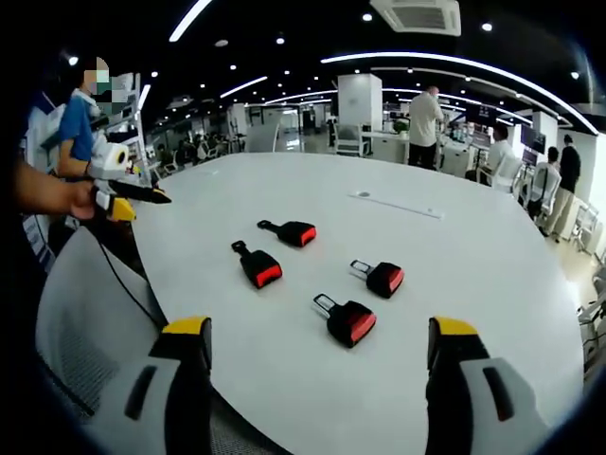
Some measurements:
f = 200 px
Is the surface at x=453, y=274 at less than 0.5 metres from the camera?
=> Yes.
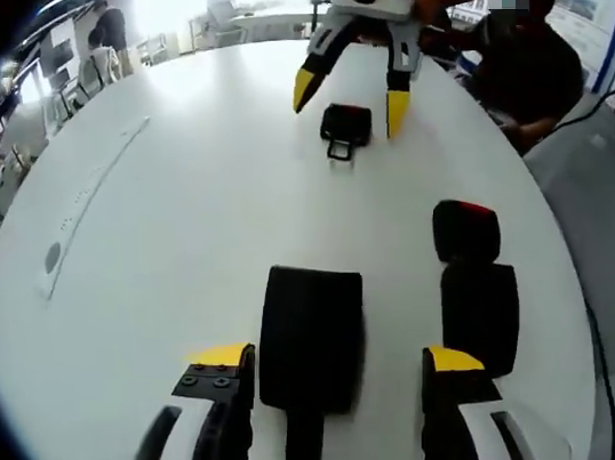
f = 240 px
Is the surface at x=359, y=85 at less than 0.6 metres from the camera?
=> Yes.
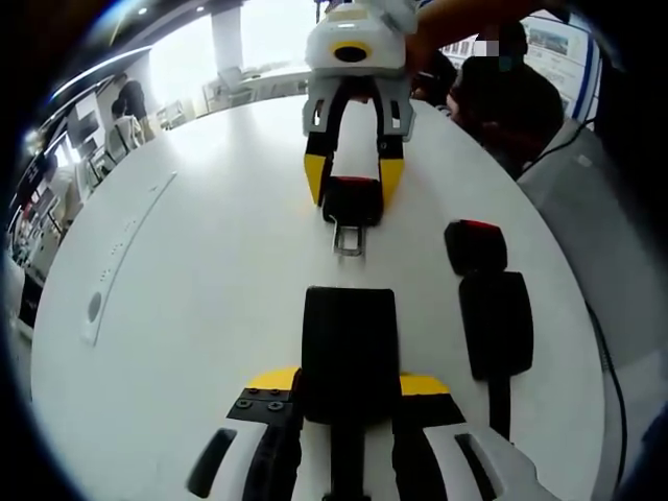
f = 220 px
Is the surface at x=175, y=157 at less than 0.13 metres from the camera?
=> No.
